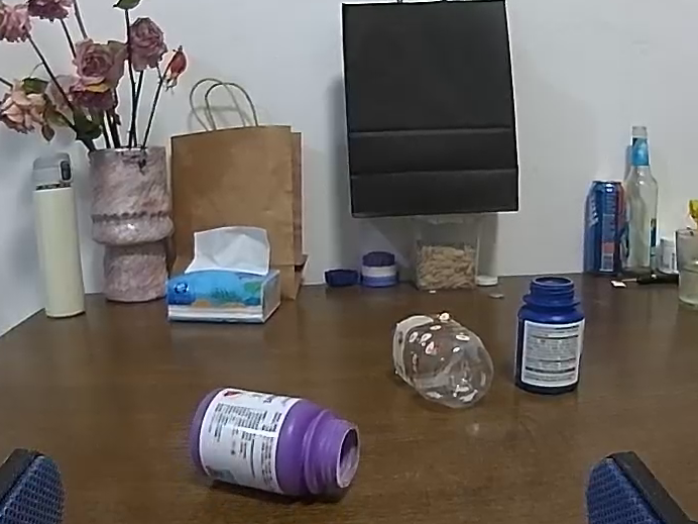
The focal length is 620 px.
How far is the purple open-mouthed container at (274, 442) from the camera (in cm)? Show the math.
Real size ≈ 6.4 cm
Opposite edges: (265, 494), (282, 396)
Size in the image = √((282 - 265)² + (494 - 396)²) = 99 px
Depth = focal length × real size / size in the image = 620 × 6.4 / 99 = 40.1 cm
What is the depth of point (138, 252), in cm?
93.9
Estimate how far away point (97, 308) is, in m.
0.913
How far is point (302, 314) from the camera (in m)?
0.851
